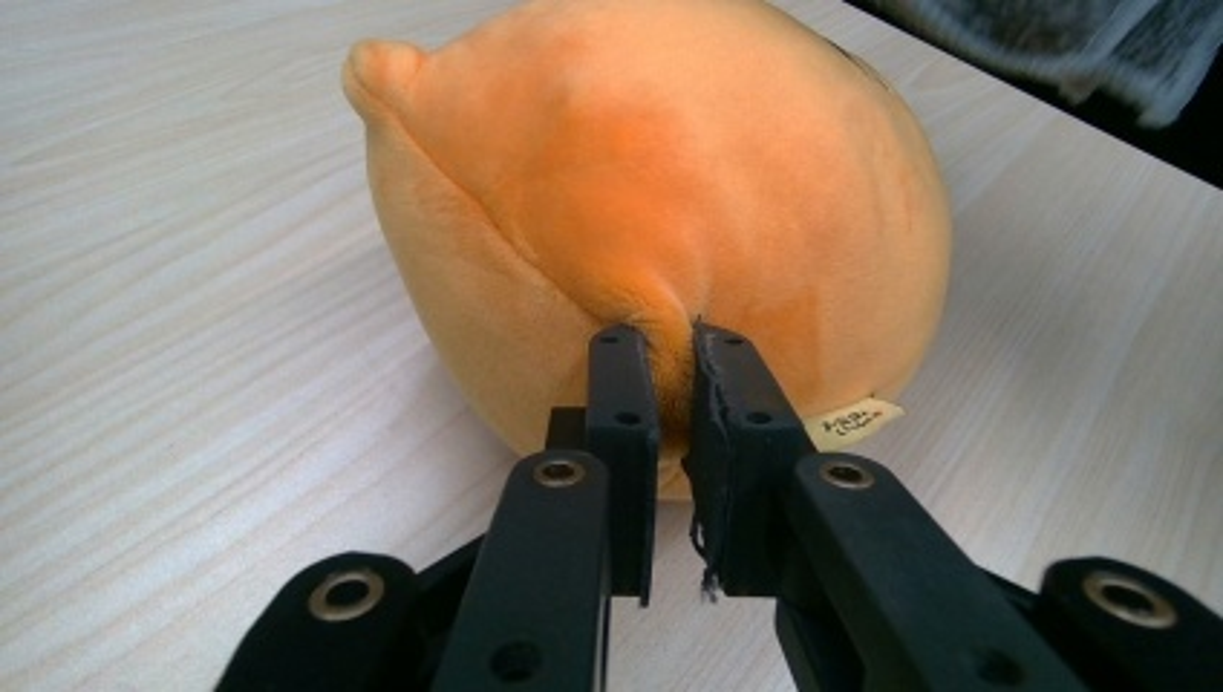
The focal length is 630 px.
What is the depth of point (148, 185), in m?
0.222
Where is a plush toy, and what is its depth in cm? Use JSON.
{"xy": [650, 168], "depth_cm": 9.5}
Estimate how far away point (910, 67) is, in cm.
36.4
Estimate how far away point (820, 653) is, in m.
0.067
